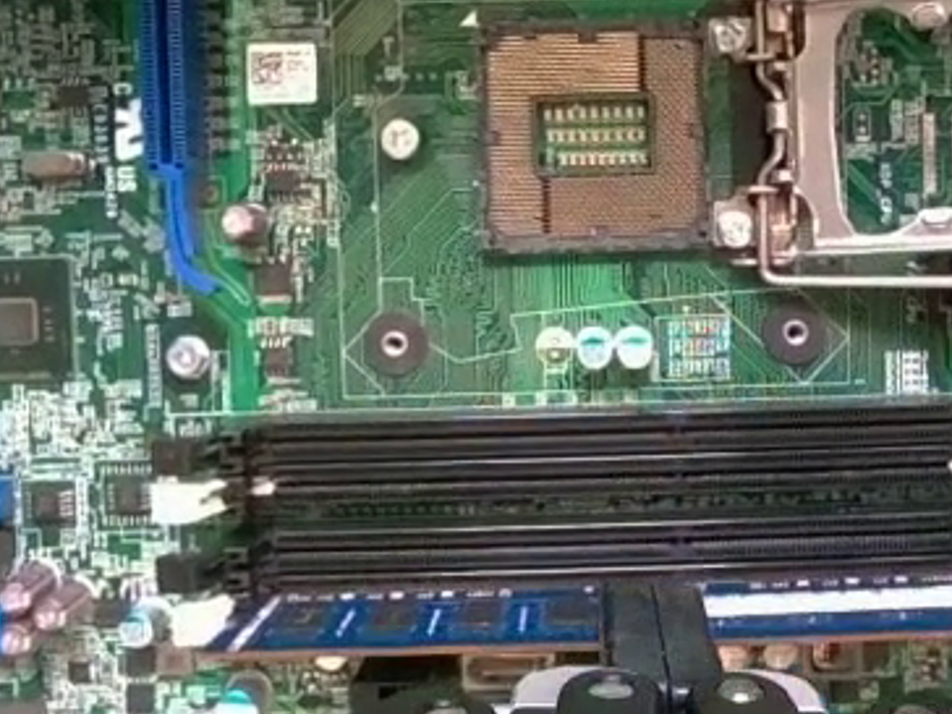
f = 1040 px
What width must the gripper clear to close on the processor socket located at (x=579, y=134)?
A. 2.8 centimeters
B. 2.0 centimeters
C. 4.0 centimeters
C

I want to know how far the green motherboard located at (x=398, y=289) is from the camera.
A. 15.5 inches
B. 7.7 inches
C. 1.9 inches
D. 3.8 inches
B

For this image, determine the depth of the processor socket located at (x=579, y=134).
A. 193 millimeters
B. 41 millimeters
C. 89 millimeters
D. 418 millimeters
A

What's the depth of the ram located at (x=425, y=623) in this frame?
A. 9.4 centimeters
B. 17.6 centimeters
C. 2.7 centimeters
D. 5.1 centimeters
B

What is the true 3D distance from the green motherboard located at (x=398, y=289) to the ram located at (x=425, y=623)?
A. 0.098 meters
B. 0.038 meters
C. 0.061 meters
C

